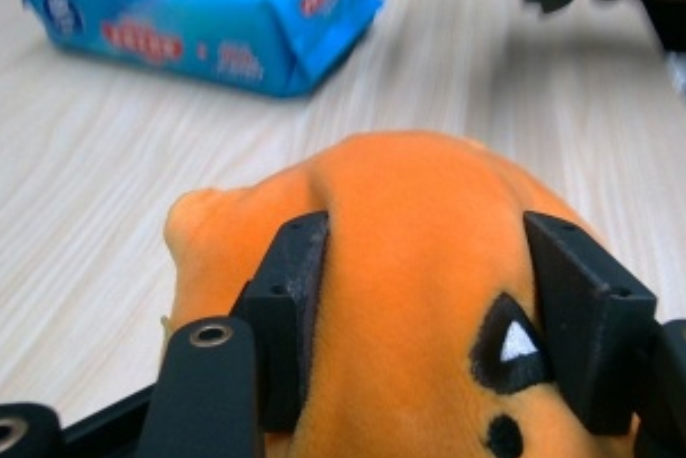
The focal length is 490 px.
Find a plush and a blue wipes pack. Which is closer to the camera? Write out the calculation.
Plush: pixel (438, 411), depth ≈ 7.2 cm
Blue wipes pack: pixel (243, 17), depth ≈ 26.4 cm
Compare the depths: 7.2 < 26.4
Closer: plush
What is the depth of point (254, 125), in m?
0.281
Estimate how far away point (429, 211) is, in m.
0.092
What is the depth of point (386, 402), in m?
0.074
